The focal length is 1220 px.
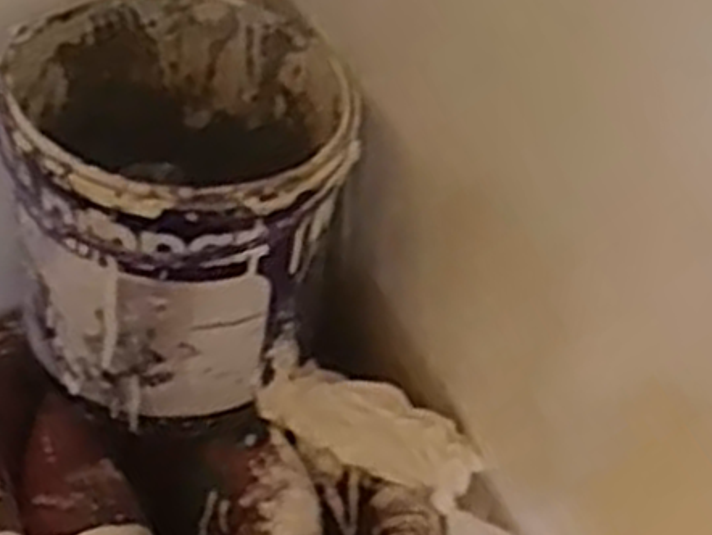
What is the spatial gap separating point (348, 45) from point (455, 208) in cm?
11.4

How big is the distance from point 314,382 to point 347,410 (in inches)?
1.18

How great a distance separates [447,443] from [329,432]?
0.233ft

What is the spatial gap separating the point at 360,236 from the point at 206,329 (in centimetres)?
11.4

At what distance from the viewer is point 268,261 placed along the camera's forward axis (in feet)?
2.10

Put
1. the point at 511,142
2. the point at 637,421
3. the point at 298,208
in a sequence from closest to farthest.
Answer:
the point at 637,421 < the point at 298,208 < the point at 511,142

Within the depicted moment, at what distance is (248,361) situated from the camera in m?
0.68

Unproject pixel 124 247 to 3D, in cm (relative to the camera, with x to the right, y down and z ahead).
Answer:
(-11.0, -0.9, 59.6)

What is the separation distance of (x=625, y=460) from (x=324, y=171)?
0.658 ft

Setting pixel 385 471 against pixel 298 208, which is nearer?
pixel 298 208

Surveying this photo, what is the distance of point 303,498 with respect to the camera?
67.5cm

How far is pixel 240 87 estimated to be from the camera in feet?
2.40

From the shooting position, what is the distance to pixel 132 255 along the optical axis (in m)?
0.60

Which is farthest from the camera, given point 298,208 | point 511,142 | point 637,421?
point 511,142

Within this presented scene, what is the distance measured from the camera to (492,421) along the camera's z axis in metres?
0.73

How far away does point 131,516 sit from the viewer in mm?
686

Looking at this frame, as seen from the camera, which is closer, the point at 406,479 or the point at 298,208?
the point at 298,208

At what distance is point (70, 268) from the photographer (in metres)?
0.63

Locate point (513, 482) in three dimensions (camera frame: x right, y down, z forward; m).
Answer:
(0.093, 0.127, 0.716)

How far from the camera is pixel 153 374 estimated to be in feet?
2.20

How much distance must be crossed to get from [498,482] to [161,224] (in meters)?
0.26

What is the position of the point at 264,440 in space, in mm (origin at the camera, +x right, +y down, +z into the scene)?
(-52, 100, 707)
